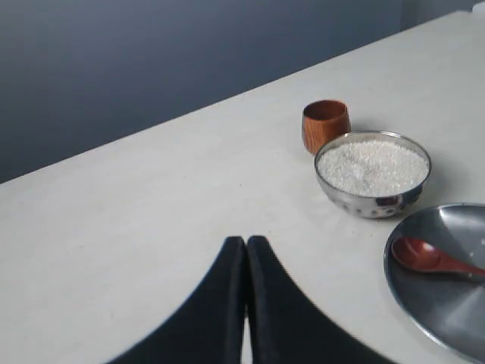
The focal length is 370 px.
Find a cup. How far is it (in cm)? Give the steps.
Position in the image: (326, 121)
Edge pixels: (302, 135), (346, 107)
Apparent size = √((346 − 302)² + (135 − 107)²) = 52 px
Real size ≈ 7.9 cm
Distance from the camera = focal length × real size ÷ apparent size = 370 × 7.9 ÷ 52 = 56.2 cm
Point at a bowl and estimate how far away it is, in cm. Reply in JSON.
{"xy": [364, 206], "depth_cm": 44.2}
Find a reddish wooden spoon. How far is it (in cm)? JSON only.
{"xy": [418, 255], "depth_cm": 41.5}
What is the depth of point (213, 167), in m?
0.644
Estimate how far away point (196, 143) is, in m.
0.720
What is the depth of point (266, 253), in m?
0.102
